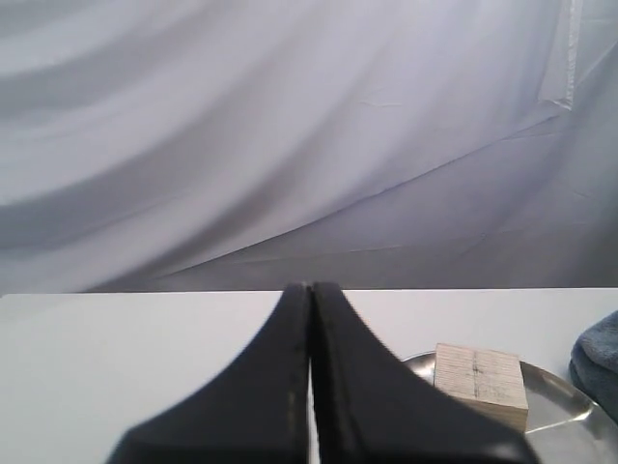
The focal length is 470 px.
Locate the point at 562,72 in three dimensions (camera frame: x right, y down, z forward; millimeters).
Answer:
(575, -312, 1083)

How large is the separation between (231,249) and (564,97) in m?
0.881

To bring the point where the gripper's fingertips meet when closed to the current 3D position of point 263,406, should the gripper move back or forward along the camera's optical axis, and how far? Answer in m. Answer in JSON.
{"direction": "back", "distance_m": 0.055}

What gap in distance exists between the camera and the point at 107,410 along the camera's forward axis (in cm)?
54.6

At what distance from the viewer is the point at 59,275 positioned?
124.8 centimetres

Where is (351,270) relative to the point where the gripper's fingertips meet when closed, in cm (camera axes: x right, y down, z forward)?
(11.5, 12.7, 114.6)

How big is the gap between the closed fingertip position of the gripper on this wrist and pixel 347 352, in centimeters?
3.9

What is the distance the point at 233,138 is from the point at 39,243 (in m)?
0.569

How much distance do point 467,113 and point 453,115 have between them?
3.4 centimetres

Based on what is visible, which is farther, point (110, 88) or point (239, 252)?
point (239, 252)

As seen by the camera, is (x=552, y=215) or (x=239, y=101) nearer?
(x=239, y=101)

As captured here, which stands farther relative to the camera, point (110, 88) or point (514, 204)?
point (514, 204)

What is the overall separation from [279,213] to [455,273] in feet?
1.622

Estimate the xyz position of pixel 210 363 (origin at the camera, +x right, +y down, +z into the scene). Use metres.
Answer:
(-0.125, 0.197, 0.614)

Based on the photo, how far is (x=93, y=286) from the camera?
4.120 feet

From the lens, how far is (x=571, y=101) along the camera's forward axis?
3.633ft

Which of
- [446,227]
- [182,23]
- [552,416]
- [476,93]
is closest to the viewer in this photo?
[552,416]

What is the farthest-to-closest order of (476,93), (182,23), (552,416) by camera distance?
(476,93)
(182,23)
(552,416)

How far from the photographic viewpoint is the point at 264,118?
1099 mm

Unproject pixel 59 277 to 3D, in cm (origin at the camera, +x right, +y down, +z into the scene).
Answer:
(-64.6, 17.6, 125.0)

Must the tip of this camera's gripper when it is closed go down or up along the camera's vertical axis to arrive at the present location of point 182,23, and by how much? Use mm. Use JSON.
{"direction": "up", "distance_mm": 417}

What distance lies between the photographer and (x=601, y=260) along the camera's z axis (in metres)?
1.233

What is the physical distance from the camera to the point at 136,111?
106.9 centimetres

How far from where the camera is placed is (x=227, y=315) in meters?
0.718

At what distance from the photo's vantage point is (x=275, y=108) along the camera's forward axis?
109.1 centimetres

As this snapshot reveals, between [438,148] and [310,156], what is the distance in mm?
312

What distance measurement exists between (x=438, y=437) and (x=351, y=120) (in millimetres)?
1094
